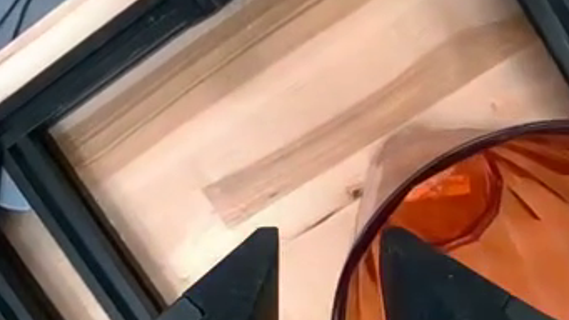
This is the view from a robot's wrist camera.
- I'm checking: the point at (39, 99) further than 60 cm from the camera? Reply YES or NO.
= NO
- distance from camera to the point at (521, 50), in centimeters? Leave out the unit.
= 24.7
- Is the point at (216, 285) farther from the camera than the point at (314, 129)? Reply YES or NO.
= NO
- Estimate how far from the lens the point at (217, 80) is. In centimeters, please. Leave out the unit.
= 26.5
